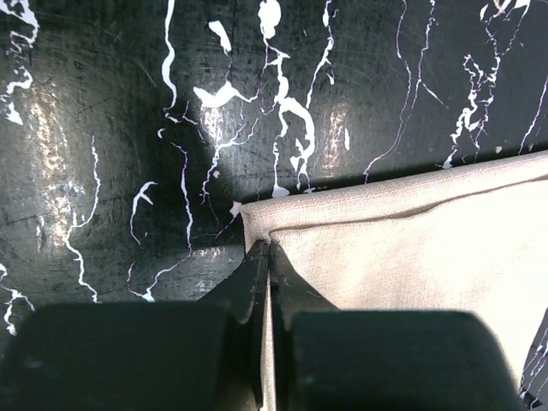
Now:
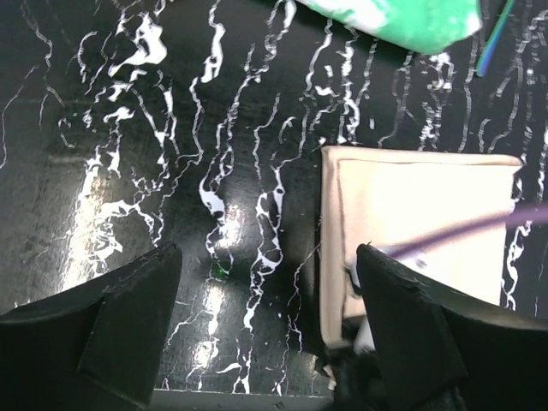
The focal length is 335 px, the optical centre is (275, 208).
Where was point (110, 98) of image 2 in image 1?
out of view
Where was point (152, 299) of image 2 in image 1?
on the gripper
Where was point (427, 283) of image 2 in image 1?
on the gripper
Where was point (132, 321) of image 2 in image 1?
on the gripper
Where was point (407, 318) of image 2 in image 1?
on the gripper
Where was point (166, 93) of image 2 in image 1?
out of view
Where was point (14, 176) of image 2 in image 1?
out of view
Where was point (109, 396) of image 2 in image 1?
on the gripper
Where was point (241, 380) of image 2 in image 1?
out of view
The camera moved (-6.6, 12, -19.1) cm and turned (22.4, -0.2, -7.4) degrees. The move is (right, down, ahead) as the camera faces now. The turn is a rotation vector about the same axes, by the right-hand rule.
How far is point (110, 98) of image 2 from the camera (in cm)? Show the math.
In image 1: out of view, so can't triangulate
Estimated depth: about 26.7 cm
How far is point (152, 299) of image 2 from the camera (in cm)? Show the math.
In image 1: it moves with the camera, so can't triangulate
Estimated depth: about 11.4 cm
